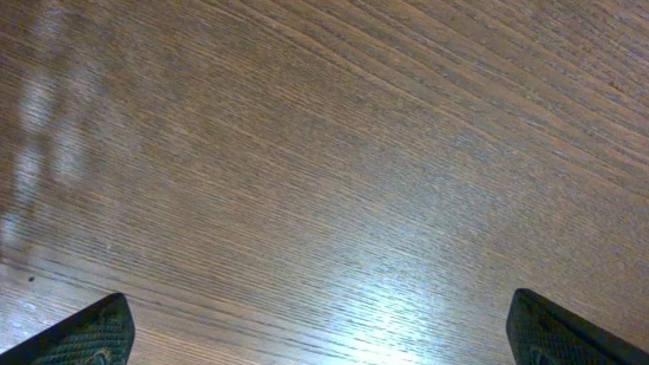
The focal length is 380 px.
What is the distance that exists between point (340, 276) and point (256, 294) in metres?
0.05

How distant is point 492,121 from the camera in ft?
0.59

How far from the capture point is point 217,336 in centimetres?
22.6

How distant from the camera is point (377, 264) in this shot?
0.685 ft

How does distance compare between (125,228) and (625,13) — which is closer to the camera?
(625,13)

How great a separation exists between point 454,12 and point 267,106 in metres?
0.09

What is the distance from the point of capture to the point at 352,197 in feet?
0.64

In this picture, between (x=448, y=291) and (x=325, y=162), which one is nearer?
(x=325, y=162)

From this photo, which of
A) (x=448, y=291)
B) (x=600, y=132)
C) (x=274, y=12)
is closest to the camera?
(x=274, y=12)

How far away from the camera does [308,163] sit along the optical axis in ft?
0.61

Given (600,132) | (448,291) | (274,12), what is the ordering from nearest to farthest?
(274,12), (600,132), (448,291)

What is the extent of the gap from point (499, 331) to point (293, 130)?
0.563 feet

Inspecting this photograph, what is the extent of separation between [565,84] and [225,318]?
0.21 m

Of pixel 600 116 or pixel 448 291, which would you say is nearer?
pixel 600 116

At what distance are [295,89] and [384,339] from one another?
0.508 ft

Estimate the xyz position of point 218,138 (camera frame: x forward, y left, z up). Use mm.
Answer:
(181, 50, 21)

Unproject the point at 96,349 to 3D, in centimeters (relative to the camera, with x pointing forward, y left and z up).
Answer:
(7.9, 4.8, -3.5)

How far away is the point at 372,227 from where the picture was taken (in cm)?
20.1

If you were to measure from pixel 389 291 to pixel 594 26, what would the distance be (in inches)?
6.33

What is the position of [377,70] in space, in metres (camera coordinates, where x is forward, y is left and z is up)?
(0.171, -0.023, 0.050)

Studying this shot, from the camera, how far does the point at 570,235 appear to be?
205 mm

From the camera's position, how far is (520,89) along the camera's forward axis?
0.17 meters

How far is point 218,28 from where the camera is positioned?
163 mm
